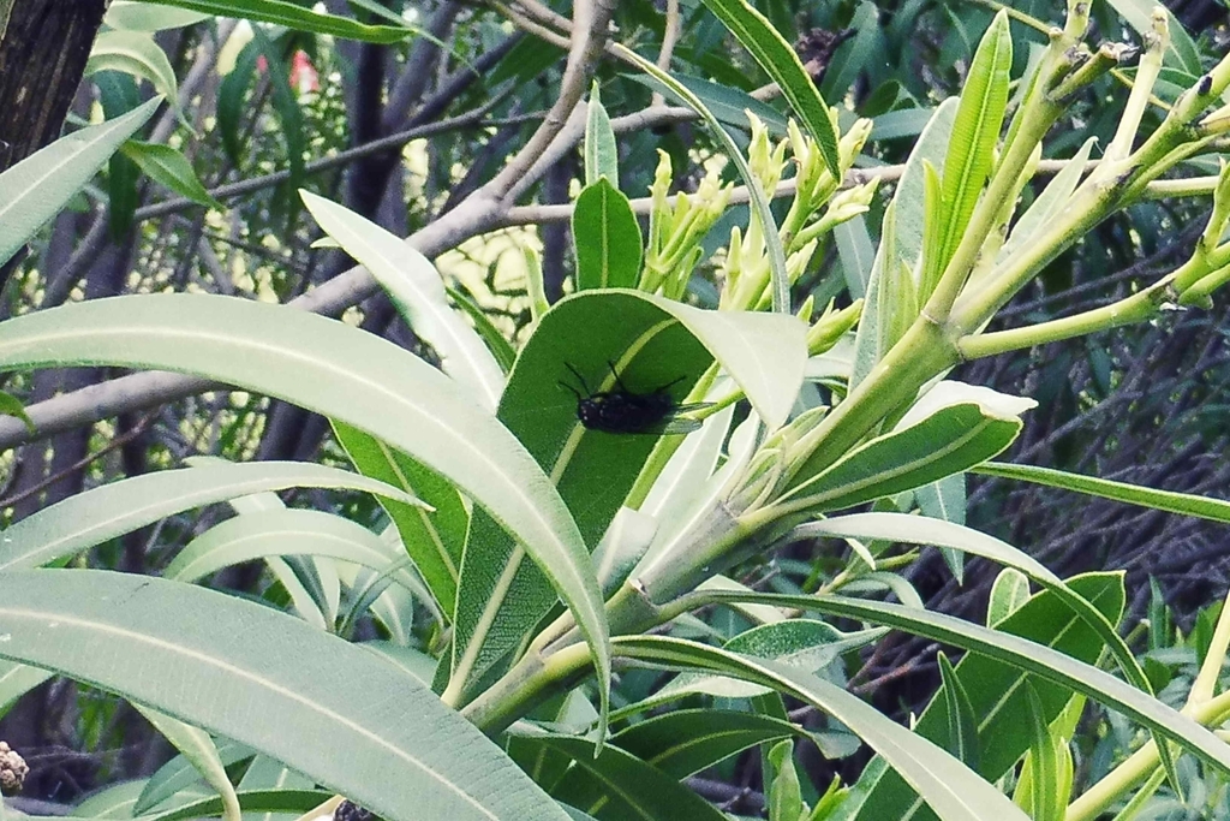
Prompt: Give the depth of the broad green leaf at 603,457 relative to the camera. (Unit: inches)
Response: 8.0 in

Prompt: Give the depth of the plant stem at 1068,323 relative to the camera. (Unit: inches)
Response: 7.2 in

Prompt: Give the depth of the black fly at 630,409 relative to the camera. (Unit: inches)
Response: 7.8 in

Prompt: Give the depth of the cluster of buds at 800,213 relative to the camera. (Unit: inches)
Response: 8.6 in

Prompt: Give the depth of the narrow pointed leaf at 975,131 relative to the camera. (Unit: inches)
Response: 7.5 in

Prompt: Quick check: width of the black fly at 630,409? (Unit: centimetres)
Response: 0.5 cm

